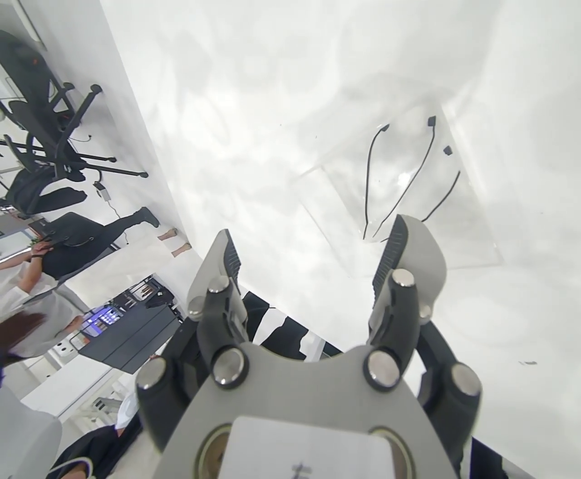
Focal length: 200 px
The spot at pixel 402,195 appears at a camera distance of 14.5 cm.
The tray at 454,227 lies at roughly 14.0 cm from the camera.
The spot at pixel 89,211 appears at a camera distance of 298.5 cm.
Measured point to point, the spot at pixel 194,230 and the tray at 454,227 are 37.4 cm apart.
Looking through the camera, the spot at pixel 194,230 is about 35.7 cm away.
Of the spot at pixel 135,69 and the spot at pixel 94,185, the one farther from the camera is the spot at pixel 94,185.
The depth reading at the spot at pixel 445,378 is 6.5 cm.
